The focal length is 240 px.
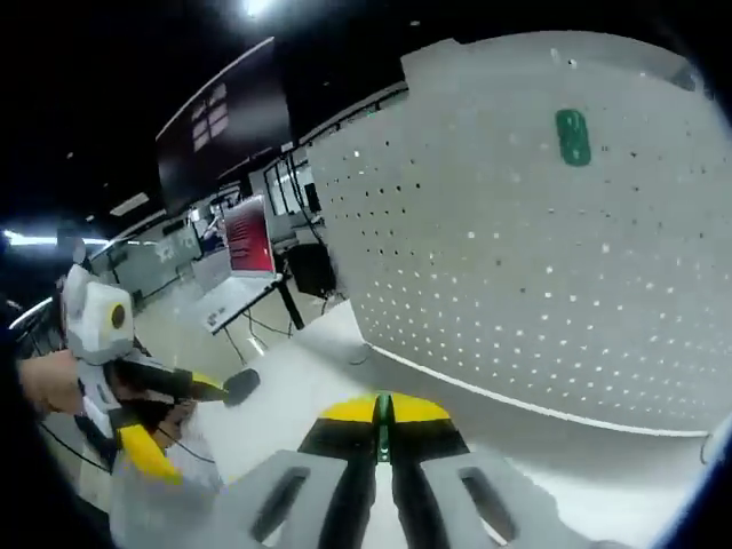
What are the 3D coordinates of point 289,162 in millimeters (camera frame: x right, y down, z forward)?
(-2220, -2901, 5148)

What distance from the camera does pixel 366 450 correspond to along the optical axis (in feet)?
0.200

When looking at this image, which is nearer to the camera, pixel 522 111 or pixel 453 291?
pixel 522 111

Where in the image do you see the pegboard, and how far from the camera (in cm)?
[536, 285], 18.8 cm

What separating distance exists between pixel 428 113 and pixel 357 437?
240 mm

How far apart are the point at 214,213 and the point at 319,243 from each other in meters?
3.983

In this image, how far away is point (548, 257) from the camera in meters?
0.170

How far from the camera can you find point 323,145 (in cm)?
29.5

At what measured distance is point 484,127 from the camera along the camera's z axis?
0.511 feet

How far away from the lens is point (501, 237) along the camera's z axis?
0.195 m

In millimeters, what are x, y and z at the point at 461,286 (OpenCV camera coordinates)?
(88, 6, 252)

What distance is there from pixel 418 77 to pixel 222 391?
325.3 cm

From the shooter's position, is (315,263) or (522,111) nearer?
(522,111)

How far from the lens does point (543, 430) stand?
0.691ft

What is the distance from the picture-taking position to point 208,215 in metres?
4.483

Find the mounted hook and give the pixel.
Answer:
(571,136)

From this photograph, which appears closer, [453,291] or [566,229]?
[566,229]

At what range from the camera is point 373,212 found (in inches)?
11.47

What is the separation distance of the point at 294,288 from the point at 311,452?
10.656ft
